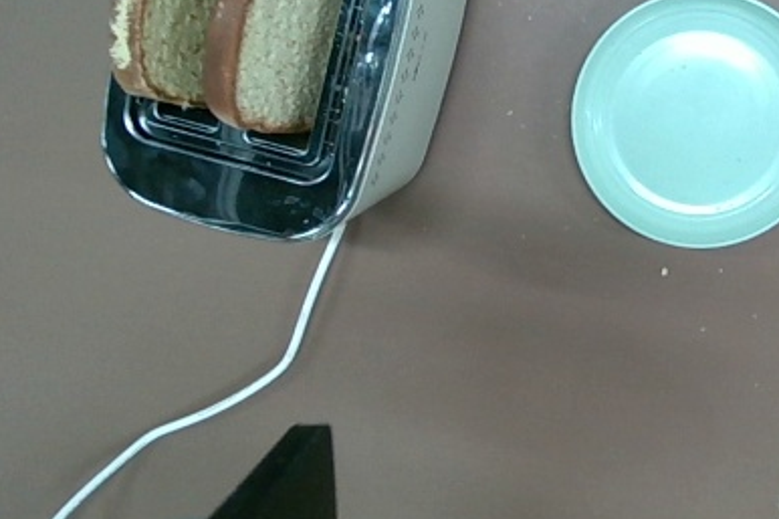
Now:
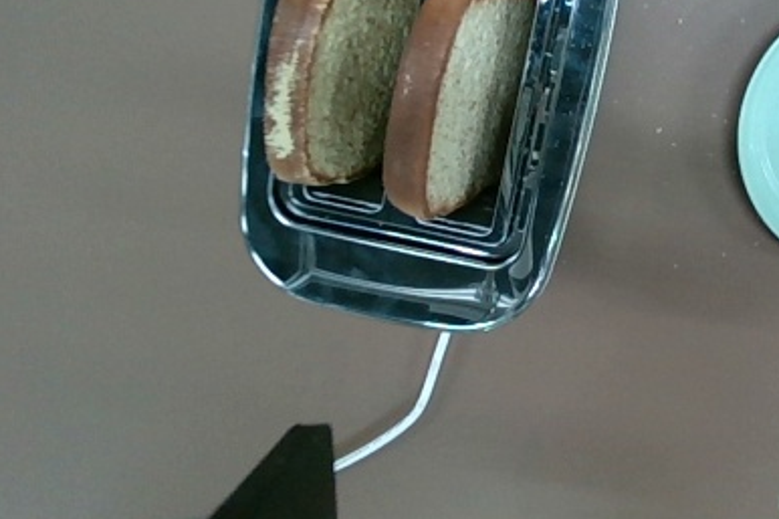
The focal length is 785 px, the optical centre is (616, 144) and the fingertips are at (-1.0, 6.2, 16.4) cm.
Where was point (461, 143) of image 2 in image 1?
[279, 72]
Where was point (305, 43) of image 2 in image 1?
out of view
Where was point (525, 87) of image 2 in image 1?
[339, 34]
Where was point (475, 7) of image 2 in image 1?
out of view
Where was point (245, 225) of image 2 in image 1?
[103, 139]
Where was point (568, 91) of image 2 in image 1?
[369, 36]
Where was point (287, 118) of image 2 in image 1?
[126, 33]
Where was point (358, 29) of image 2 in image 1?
out of view
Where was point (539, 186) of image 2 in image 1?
[347, 115]
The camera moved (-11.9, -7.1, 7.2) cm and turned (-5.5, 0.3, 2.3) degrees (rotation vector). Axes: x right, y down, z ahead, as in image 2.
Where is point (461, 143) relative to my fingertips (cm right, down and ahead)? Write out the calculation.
Same point in image 1: (279, 72)
Lens distortion: small
Without the rotation = (279, 72) rotated by (5.5, -0.3, -2.3) degrees = (266, 9)
Disparity in x = 266 - 461 = -195 px
Pixels from centre = 266 - 616 = -350 px
Depth = (focal length * move right - pixels from centre * move ahead) / disparity = (785 * (-11.9) - (-350) * 7.2) / (-195) = (-9341.5 - (-2520)) / (-195) = -6821.5 / (-195) = 35.0 cm
Right of the camera = (x - centre x) * depth / focal length = (461 - 616) * 35.0 / 785 = -6.9 cm
Down from the camera = (y - centre y) * depth / focal length = (143 - 144) * 35.0 / 785 = 0.0 cm
From the fingertips = (right, down, depth) - fingertips = (-6.9, 0.0, 35.0) - (-1.0, 6.2, 16.4) = (-5.9, -6.2, 18.6) cm
Would the fingertips close on that exact spot? no
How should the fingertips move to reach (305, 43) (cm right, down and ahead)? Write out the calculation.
Same point in image 1: out of view, so can't triangulate
Depth: about 29.5 cm
Right of the camera = (x - centre x) * depth / focal length = (305 - 616) * 29.5 / 785 = -11.7 cm
Down from the camera = (y - centre y) * depth / focal length = (43 - 144) * 29.5 / 785 = -3.8 cm
From the fingertips = (right, down, depth) - fingertips = (-11.7, -3.8, 29.5) - (-1.0, 6.2, 16.4) = (-10.7, -10.0, 13.1) cm
Would the fingertips close on that exact spot? no
